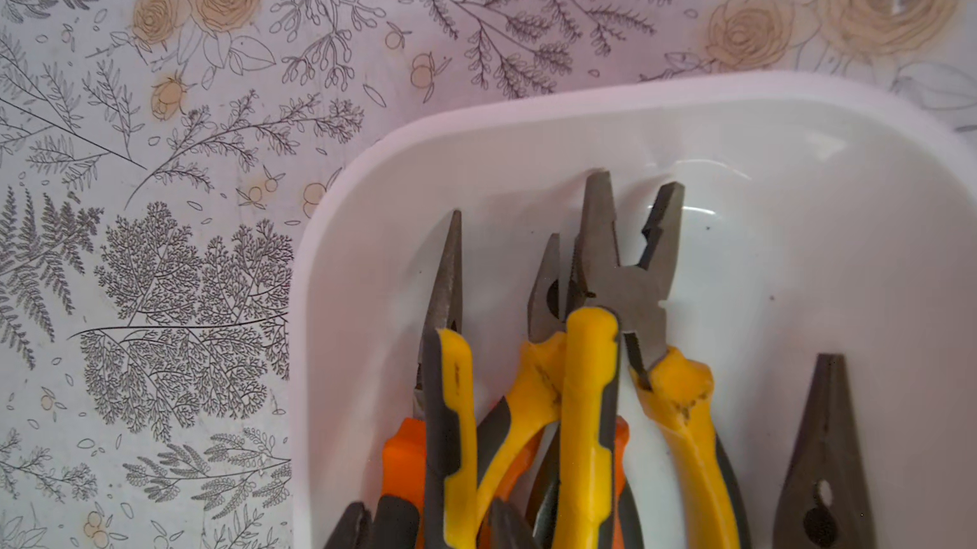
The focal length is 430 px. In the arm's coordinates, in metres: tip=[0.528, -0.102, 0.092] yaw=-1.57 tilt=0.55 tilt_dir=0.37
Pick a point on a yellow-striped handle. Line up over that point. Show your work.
Yellow-striped handle: pixel (582, 543)
Spot straight below the gripper: (451, 498)
Offset right in the picture ≈ 0.032 m
Offset up in the picture ≈ -0.016 m
Picture right, in the arm's axes = (cos(yaw), sin(yaw)) = (cos(-1.57), sin(-1.57)) = (0.001, -1.000)
Picture up, in the arm's axes = (-sin(yaw), cos(yaw)) = (1.000, 0.001)
Move = offset right × picture right + offset up × picture up = 0.032 × (0.001, -1.000) + (-0.016) × (1.000, 0.001) = (-0.016, -0.032) m
Goal = tip + move = (0.528, -0.102) + (-0.016, -0.032) = (0.512, -0.134) m
Length of the move = √((-0.016)² + (-0.032)²) = 0.036 m
Lined up already (within 0.02 m)? 0.036 ≥ 0.02, so no
